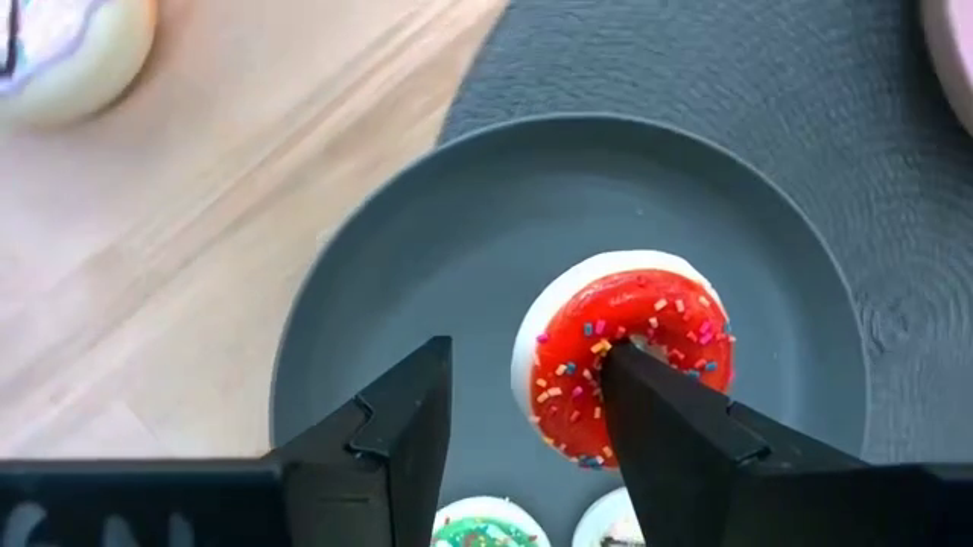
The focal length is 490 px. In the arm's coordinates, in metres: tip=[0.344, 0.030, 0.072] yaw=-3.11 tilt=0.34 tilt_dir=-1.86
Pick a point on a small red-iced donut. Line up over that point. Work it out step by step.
Small red-iced donut: at (633, 295)
Where the gripper would land: (535, 364)
Error right in the picture: about 0.016 m
Error up in the picture: about 0.017 m
Picture right, in the arm's axes = (cos(yaw), sin(yaw)) = (cos(-3.11), sin(-3.11)) = (-1.000, -0.032)
Picture up, in the arm's axes = (-sin(yaw), cos(yaw)) = (0.032, -1.000)
Move = error right * picture right + error up * picture up = 0.016 * (-1.000, -0.032) + 0.017 * (0.032, -1.000) = (-0.015, -0.018) m
Target = tip + move = (0.344, 0.030) + (-0.015, -0.018) = (0.329, 0.012) m
Length of the move = sqrt((-0.015)^2 + (-0.018)^2) = 0.023 m
Lined up to begin with (within 0.02 m)? 0.023 >= 0.02, so no
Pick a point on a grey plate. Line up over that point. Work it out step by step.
Grey plate: at (549, 190)
Where the gripper would land: (535, 364)
Error right in the picture: about 0.014 m
Error up in the picture: about 0.047 m
Picture right, in the arm's axes = (cos(yaw), sin(yaw)) = (cos(-3.11), sin(-3.11)) = (-1.000, -0.032)
Picture up, in the arm's axes = (-sin(yaw), cos(yaw)) = (0.032, -1.000)
Move = error right * picture right + error up * picture up = 0.014 * (-1.000, -0.032) + 0.047 * (0.032, -1.000) = (-0.012, -0.047) m
Target = tip + move = (0.344, 0.030) + (-0.012, -0.047) = (0.332, -0.017) m
Length of the move = sqrt((-0.012)^2 + (-0.047)^2) = 0.049 m
Lined up to begin with (within 0.02 m)? 0.049 >= 0.02, so no
